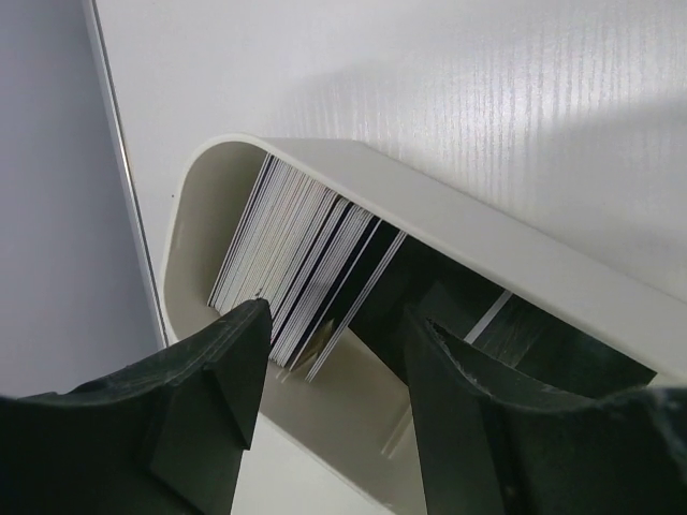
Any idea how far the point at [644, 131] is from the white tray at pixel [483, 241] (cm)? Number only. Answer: 8.5
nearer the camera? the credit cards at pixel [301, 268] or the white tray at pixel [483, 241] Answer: white tray
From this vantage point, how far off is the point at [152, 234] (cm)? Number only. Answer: 31.6
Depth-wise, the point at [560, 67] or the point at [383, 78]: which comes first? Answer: point at [560, 67]
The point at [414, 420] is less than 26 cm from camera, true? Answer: Yes
